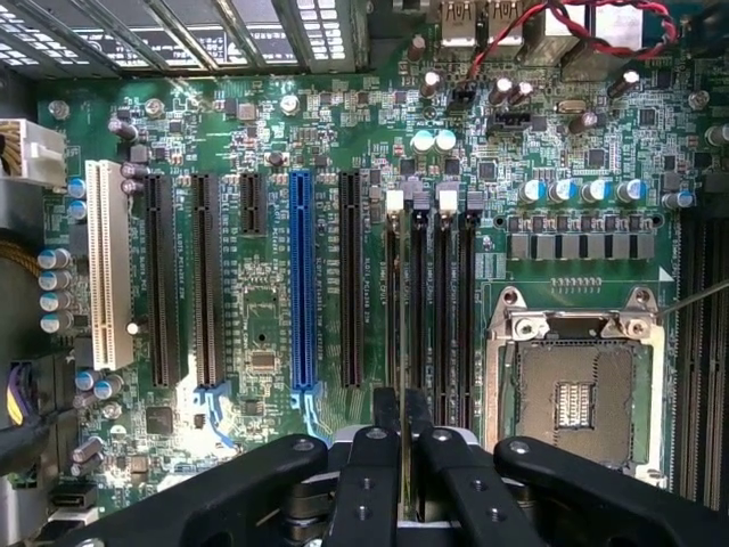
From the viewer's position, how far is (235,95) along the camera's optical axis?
19.3 centimetres

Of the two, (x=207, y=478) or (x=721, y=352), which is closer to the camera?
(x=207, y=478)

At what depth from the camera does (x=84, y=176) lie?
0.195 meters

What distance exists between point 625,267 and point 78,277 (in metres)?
0.241

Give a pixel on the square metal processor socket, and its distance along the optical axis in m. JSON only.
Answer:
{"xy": [570, 392], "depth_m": 0.194}

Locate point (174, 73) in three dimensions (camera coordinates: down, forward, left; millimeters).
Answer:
(-88, 191, 81)

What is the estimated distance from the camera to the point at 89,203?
0.595 feet

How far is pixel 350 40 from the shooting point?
0.535 ft

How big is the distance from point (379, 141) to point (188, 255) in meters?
0.097

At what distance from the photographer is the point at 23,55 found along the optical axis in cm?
17.3

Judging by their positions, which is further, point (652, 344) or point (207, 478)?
point (652, 344)

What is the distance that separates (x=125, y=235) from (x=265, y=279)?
6.3cm

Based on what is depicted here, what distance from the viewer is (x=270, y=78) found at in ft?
0.630

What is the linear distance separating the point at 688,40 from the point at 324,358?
0.205 metres

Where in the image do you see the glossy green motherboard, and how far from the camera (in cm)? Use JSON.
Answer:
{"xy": [263, 158], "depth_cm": 19.4}

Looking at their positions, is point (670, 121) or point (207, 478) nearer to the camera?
point (207, 478)

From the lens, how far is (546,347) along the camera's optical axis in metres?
0.193

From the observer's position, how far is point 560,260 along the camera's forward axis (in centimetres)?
19.3

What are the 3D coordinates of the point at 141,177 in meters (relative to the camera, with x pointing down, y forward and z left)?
(-0.044, 0.191, 0.095)

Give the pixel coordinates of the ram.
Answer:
(404, 341)
